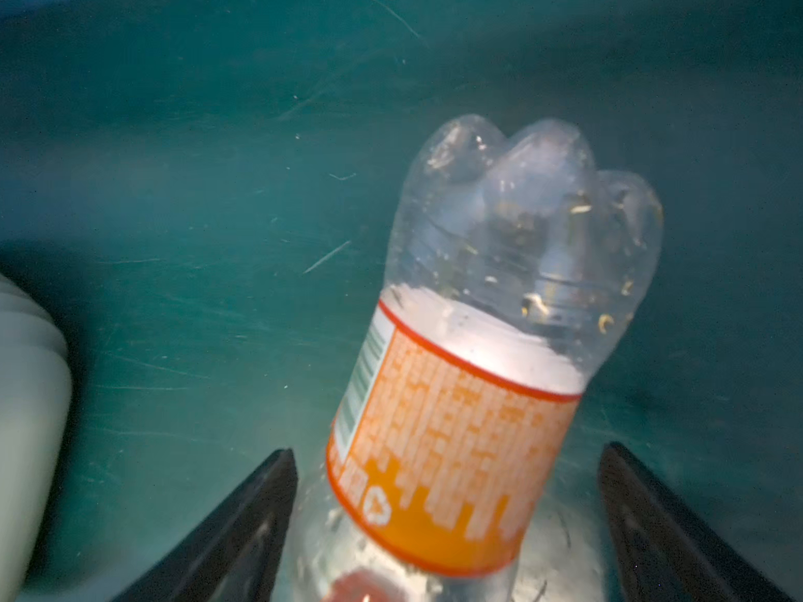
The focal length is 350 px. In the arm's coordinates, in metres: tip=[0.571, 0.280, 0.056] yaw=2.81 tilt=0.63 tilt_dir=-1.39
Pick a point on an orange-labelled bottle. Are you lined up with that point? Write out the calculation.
Orange-labelled bottle: at (454, 437)
Spot straight below the gripper: (433, 464)
Gap right in the image ≈ 0.013 m
Gap up in the image ≈ 0.016 m
Image right, in the arm's axes = (cos(yaw), sin(yaw)) = (cos(2.81), sin(2.81)) = (-0.946, 0.326)
Image up, in the arm's axes = (-sin(yaw), cos(yaw)) = (-0.326, -0.946)
Move = gap right · image right + gap up · image up = 0.013 · (-0.946, 0.326) + 0.016 · (-0.326, -0.946) = (-0.018, -0.011) m
Goal = tip + move = (0.571, 0.280) + (-0.018, -0.011) = (0.553, 0.269) m
Length of the move = √((-0.018)² + (-0.011)²) = 0.021 m
Lined up (within 0.02 m)? 0.021 ≥ 0.02, so no
